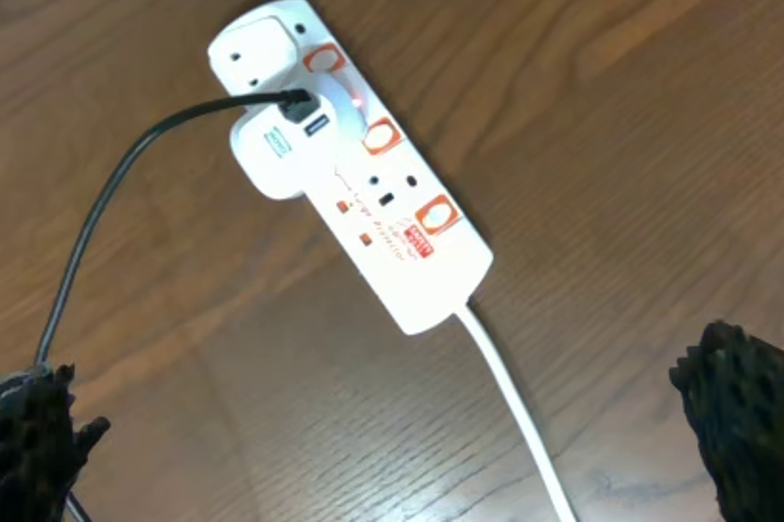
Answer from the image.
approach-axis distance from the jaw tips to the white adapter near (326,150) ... 0.227 metres.
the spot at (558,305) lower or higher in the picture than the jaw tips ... Higher.
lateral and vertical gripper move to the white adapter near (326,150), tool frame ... Left by 0.017 metres, then down by 0.051 metres.
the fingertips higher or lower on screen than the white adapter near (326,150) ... Lower.
